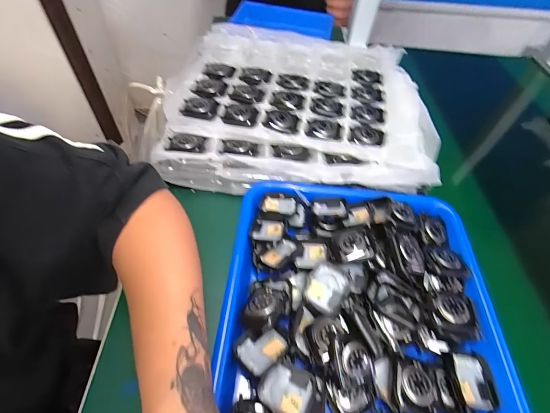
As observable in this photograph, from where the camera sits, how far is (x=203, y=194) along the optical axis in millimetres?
384

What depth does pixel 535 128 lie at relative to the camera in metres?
0.672

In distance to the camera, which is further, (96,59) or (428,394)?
(96,59)

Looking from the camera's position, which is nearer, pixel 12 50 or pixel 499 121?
pixel 499 121

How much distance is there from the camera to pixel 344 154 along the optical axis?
0.374m

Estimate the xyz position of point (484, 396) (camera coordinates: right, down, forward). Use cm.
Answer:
(17.3, 15.6, 25.1)

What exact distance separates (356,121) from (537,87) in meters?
0.597

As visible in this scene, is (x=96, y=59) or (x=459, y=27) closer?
(x=459, y=27)

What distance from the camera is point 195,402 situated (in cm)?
16.2

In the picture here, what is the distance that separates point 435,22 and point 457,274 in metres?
1.205

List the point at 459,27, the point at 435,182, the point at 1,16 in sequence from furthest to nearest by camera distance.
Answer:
1. the point at 459,27
2. the point at 1,16
3. the point at 435,182

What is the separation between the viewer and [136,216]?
254 millimetres

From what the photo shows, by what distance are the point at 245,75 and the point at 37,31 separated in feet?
3.027

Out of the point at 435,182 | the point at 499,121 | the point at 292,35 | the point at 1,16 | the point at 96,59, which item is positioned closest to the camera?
the point at 435,182

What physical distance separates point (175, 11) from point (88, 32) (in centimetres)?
40.9

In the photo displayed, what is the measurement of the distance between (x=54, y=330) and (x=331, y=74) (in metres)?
0.494

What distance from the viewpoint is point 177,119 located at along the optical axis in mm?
388

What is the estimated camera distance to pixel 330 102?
0.427 m

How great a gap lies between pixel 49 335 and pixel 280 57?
1.648ft

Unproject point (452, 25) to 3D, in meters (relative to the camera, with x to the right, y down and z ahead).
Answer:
(0.672, -0.684, 1.152)

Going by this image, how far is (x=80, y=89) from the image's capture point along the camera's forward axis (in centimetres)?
108.6

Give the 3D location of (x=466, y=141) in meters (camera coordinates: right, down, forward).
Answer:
(0.509, -0.172, 0.810)

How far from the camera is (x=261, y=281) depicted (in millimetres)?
303
